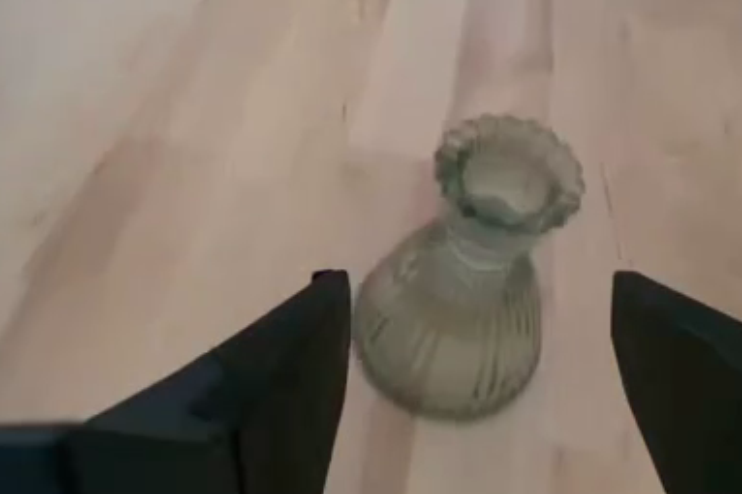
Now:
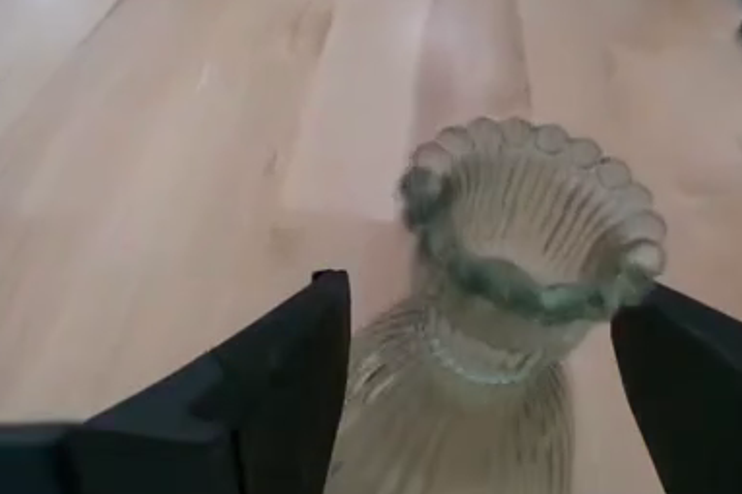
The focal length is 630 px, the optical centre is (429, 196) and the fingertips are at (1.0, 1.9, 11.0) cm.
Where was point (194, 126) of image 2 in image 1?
[287, 80]
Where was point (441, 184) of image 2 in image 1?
[458, 155]
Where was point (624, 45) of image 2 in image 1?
[641, 16]
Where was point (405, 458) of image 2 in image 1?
[426, 317]
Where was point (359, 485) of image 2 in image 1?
[397, 335]
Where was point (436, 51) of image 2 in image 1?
[478, 18]
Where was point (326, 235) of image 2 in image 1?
[384, 172]
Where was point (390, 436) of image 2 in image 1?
[417, 303]
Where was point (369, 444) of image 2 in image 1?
[404, 308]
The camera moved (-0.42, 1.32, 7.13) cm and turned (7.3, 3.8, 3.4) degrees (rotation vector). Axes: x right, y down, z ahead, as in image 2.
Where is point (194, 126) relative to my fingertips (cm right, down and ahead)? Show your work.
Same point in image 1: (287, 80)
Lens distortion: small
With the camera's turn undone = (287, 80) rotated by (-7.3, -3.8, -3.4) degrees = (240, 170)
Shift in x = 240 - 194 = 46 px
Pixels from centre = 240 - 429 = -189 px
Depth = (focal length × move right - pixels from centre × move ahead) / shift = (630 × (-0.42) - (-189) × 7.13) / 46 = (-264.6 - (-1347.57)) / 46 = 1082.97 / 46 = 23.5 cm
Right of the camera = (x - centre x) × depth / focal length = (194 - 429) × 23.5 / 630 = -8.8 cm
Down from the camera = (y - centre y) × depth / focal length = (126 - 196) × 23.5 / 630 = -2.6 cm
Offset = (right, down, depth) - fingertips = (-8.8, -2.6, 23.5) - (1.0, 1.9, 11.0) = (-9.8, -4.5, 12.5) cm
Would the fingertips close on that exact spot? no
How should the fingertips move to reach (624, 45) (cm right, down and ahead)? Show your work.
Same point in image 1: (641, 16)
Lens distortion: small
With the camera's turn undone = (641, 16) rotated by (-7.3, -3.8, -3.4) degrees = (582, 92)
Shift in y = 92 - 45 = 47 px
Pixels from centre = 92 - 196 = -104 px
Depth = (focal length × move down - pixels from centre × move ahead) / shift = (630 × 1.32 - (-104) × 7.13) / 47 = (831.6 - (-741.52)) / 47 = 1573.12 / 47 = 33.5 cm
Right of the camera = (x - centre x) × depth / focal length = (624 - 429) × 33.5 / 630 = 10.4 cm
Down from the camera = (y - centre y) × depth / focal length = (45 - 196) × 33.5 / 630 = -8.0 cm
Offset = (right, down, depth) - fingertips = (10.4, -8.0, 33.5) - (1.0, 1.9, 11.0) = (9.4, -9.9, 22.5) cm
Would the fingertips close on that exact spot? no
